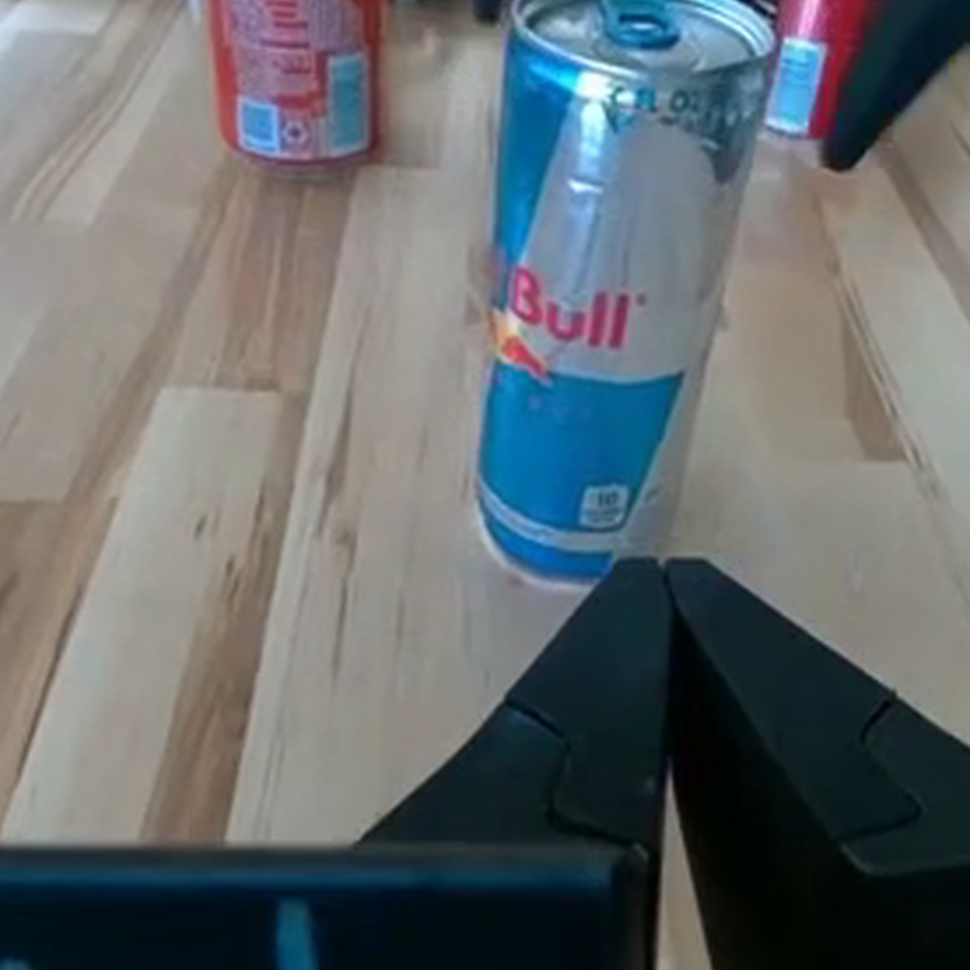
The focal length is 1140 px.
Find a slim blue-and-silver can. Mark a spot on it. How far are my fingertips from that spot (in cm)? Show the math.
Where the fingertips would meet: at (669, 614), depth ≈ 11.0 cm
Slim blue-and-silver can: at (611, 285), depth ≈ 23.9 cm
Ahead = object depth − fingertip depth = 23.9 − 11.0 = 12.9 cm
Right of the fingertips ≈ 0.0 cm
Down from the fingertips ≈ -4.6 cm
Straight-line distance = √(ahead² + right² + down²) = √(12.9² + 0.0² + (-4.6)²) = 13.7 cm
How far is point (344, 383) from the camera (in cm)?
34.3
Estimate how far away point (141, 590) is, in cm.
27.5
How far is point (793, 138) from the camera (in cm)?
49.3
